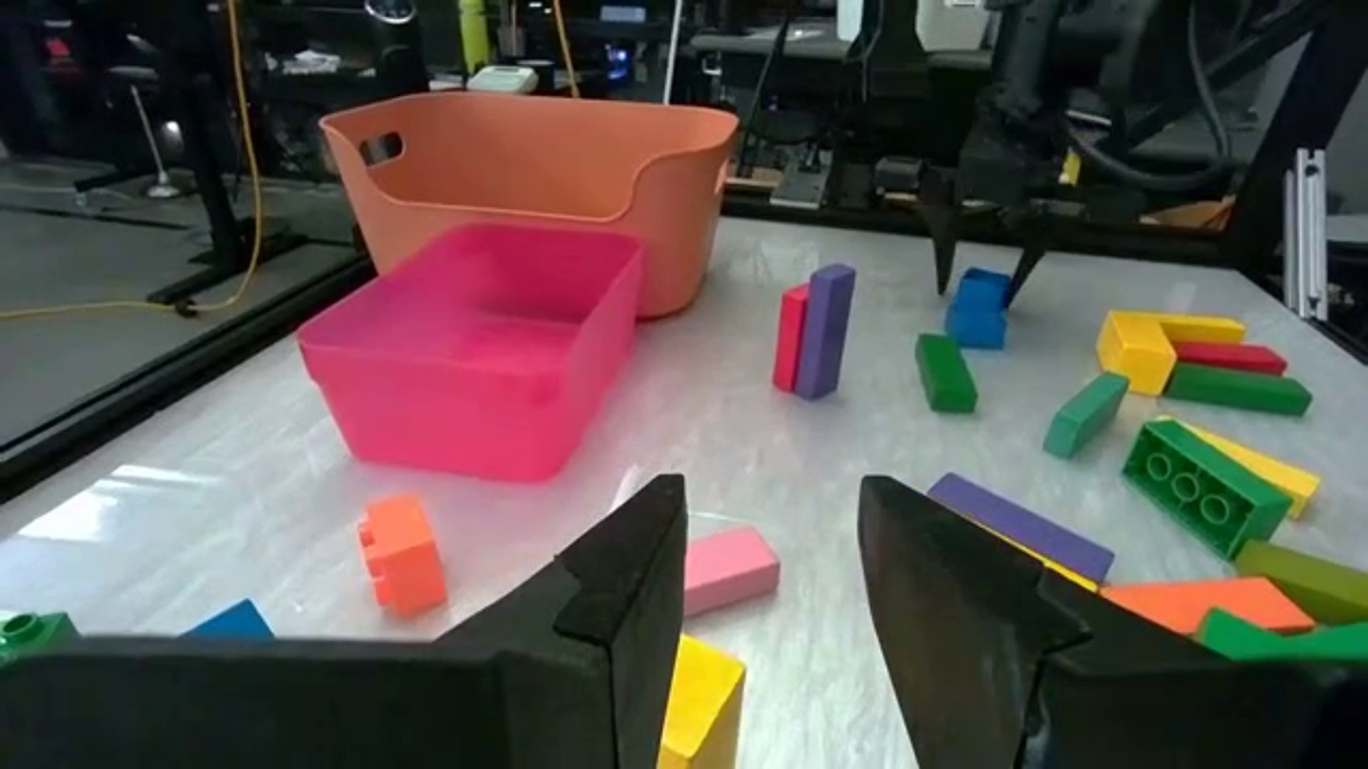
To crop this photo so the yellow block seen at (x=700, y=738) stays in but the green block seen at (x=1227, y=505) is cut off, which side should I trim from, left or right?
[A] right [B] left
[A] right
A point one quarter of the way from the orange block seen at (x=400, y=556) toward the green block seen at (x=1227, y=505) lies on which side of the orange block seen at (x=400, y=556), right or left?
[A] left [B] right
[B] right
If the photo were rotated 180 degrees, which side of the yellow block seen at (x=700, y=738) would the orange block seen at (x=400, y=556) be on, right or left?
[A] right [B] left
[A] right
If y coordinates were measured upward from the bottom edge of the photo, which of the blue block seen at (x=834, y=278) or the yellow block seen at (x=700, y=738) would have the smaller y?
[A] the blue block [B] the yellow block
[B] the yellow block
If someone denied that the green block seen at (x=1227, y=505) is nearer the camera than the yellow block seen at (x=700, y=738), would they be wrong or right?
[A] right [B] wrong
[A] right
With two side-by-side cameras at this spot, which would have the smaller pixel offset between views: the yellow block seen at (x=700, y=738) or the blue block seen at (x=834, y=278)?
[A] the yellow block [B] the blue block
[B] the blue block
